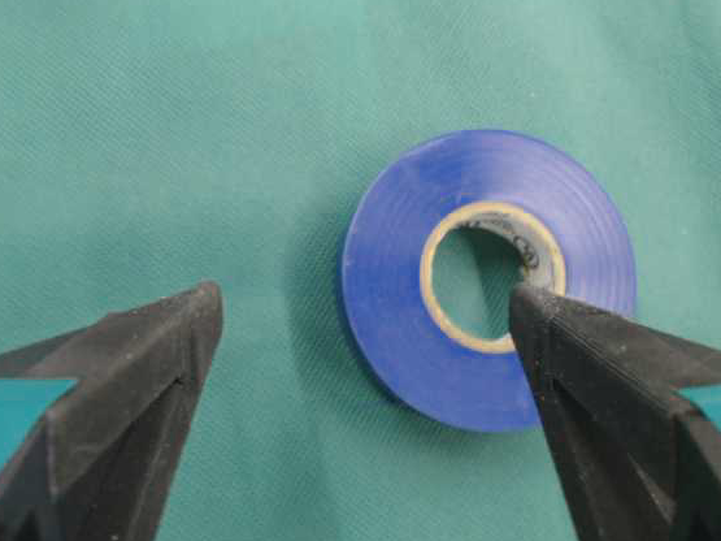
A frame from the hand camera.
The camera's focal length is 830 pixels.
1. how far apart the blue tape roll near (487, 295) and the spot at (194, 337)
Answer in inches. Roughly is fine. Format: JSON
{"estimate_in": 4}
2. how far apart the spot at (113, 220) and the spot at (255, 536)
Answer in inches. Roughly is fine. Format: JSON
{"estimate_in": 3}
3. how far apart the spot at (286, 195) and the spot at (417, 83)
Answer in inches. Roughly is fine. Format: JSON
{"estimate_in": 2}
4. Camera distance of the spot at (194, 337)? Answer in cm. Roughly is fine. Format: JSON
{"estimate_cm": 15}
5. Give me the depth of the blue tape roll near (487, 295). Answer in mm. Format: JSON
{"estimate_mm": 226}
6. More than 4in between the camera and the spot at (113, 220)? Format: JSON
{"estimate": true}
